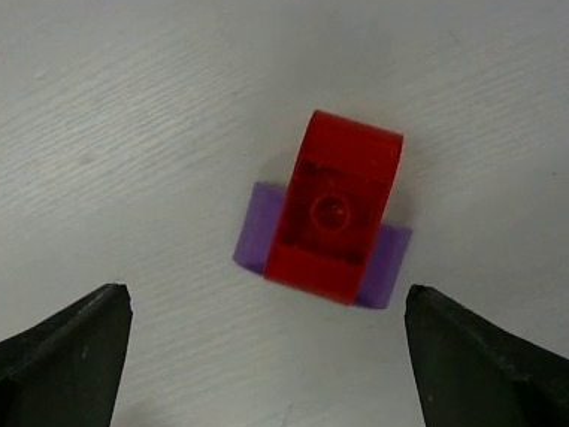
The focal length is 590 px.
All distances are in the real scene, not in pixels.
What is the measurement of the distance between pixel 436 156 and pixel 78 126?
14.2 cm

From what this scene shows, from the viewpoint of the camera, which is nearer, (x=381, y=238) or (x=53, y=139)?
(x=381, y=238)

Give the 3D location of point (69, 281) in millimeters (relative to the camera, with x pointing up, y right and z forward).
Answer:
(-28, -90, 244)

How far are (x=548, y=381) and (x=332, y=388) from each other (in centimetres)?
16.0

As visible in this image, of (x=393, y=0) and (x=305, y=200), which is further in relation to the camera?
(x=393, y=0)

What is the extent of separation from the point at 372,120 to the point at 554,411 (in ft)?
0.534

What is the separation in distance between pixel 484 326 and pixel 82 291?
17.9 cm

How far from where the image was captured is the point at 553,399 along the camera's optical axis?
0.252ft

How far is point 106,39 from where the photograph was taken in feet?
0.760

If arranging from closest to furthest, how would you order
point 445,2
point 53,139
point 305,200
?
1. point 305,200
2. point 445,2
3. point 53,139

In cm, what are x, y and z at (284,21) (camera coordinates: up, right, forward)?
(7.3, 0.0, 22.4)

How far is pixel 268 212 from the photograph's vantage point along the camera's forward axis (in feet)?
0.690

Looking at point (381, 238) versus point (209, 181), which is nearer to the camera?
point (381, 238)

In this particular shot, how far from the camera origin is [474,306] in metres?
0.228

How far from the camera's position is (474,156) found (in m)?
0.222

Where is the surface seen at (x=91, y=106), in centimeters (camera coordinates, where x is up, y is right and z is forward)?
(4.3, -7.8, 23.5)

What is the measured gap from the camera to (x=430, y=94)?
0.222 meters

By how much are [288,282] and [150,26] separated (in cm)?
11.6

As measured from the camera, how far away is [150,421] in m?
0.247

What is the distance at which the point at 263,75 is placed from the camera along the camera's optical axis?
227 mm

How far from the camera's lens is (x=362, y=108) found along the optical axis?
0.737 feet

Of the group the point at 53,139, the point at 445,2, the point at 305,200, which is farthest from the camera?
the point at 53,139

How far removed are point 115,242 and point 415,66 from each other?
0.137 metres
